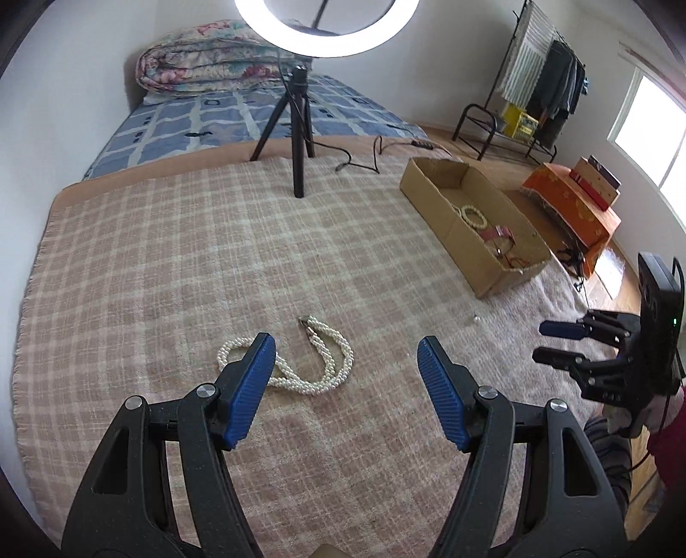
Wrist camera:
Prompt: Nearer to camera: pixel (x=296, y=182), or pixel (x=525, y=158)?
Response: pixel (x=296, y=182)

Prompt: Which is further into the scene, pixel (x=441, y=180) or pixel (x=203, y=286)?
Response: pixel (x=441, y=180)

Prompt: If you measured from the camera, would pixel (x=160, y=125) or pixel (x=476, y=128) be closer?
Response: pixel (x=160, y=125)

